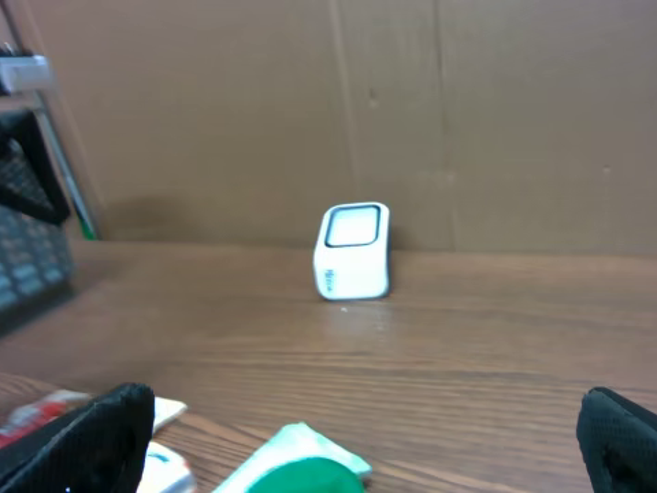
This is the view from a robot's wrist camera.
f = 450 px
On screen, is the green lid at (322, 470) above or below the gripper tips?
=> below
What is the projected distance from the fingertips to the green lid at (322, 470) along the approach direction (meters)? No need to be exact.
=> 0.09 meters
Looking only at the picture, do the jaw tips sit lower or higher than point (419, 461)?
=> higher
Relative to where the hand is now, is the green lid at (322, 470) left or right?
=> left
